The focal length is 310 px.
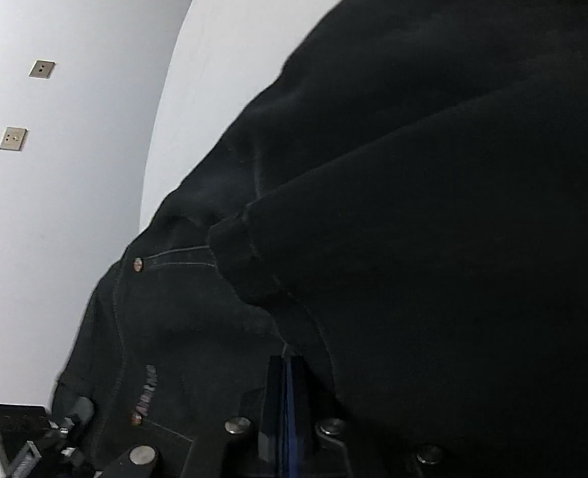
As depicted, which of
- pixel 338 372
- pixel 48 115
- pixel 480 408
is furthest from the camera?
pixel 48 115

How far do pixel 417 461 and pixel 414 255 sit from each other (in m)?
0.06

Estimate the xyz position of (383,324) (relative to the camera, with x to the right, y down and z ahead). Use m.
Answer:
(0.028, 0.026, 0.093)

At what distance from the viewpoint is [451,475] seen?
5.2 cm

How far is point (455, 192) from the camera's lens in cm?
7.6

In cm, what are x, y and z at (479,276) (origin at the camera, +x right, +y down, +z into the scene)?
(5.0, 0.8, 7.4)

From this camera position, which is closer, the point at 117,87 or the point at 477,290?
the point at 477,290

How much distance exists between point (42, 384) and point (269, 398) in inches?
42.41

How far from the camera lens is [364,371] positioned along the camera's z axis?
95mm

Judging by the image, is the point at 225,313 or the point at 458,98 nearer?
the point at 458,98

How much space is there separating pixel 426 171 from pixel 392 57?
0.05m

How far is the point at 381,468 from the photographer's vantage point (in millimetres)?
56

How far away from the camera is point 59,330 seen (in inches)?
29.55

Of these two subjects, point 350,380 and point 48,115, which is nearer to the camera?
point 350,380

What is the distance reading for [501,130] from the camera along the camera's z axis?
70 mm

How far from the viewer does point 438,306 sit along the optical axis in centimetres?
8.2

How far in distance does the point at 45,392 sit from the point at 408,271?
1.14m

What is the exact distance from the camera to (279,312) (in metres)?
0.11

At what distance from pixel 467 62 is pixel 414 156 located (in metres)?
0.05

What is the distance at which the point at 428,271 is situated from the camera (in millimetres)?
82

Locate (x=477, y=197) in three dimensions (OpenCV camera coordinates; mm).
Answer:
(49, -13, 73)

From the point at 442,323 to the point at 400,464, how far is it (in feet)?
0.14

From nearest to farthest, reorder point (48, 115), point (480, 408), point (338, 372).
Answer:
point (480, 408)
point (338, 372)
point (48, 115)
